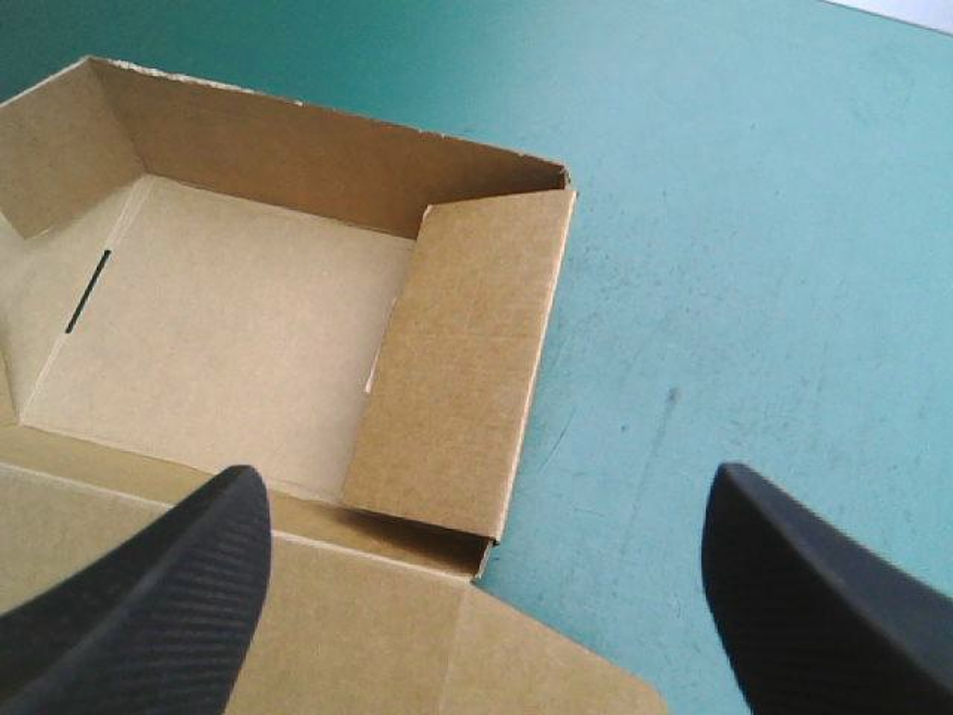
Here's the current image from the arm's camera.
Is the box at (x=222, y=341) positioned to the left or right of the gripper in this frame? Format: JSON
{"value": "left"}
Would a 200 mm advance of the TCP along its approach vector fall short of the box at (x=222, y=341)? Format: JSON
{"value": true}
